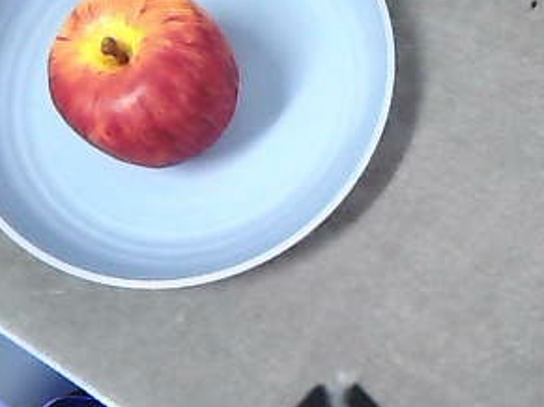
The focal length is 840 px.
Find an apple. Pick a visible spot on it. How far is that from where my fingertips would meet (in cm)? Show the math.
Where the fingertips would meet: at (339, 406), depth ≈ 13.4 cm
Apple: at (141, 64), depth ≈ 32.3 cm
Forward = object depth − fingertip depth = 32.3 − 13.4 = 18.9 cm
Right of the fingertips ≈ -7.6 cm
Down from the fingertips ≈ -9.5 cm
Straight-line distance = √(forward² + right² + down²) = √(18.9² + (-7.6)² + (-9.5)²) = 22.5 cm
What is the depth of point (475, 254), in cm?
36.1
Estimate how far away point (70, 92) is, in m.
0.33
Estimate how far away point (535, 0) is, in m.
0.39
